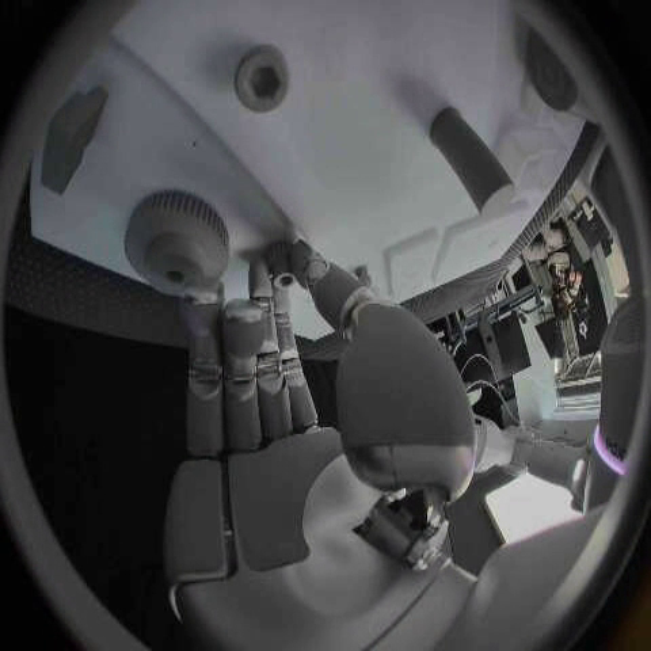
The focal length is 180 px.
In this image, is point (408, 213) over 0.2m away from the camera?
no
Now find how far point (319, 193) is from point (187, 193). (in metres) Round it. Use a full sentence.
The vector from point (187, 193) to point (319, 193) has a length of 0.06m.
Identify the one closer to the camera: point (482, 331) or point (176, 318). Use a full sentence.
Of point (482, 331) and point (176, 318), nearest the camera position is point (176, 318).
